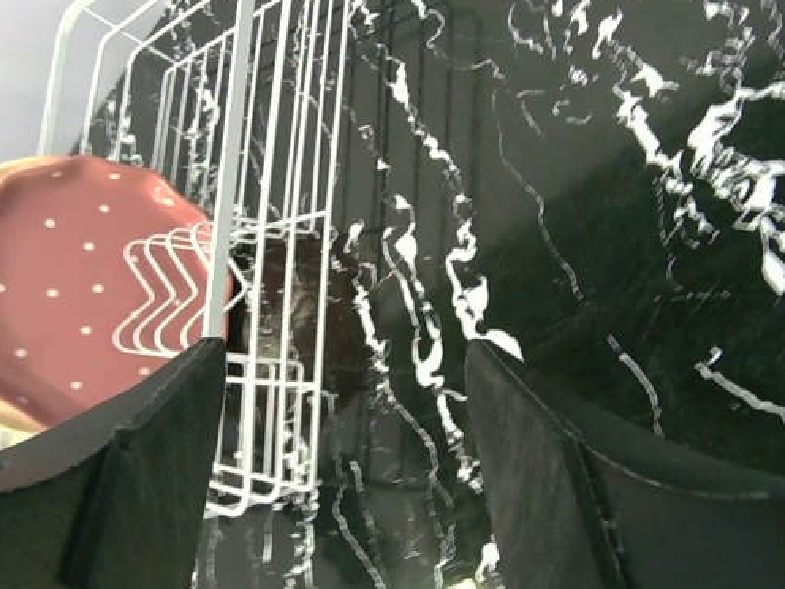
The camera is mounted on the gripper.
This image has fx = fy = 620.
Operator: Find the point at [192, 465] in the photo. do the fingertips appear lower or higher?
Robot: higher
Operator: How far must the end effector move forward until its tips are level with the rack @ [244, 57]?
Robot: 232 millimetres
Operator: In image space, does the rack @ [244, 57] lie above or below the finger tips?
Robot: above
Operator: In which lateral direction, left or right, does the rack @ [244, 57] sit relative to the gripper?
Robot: left
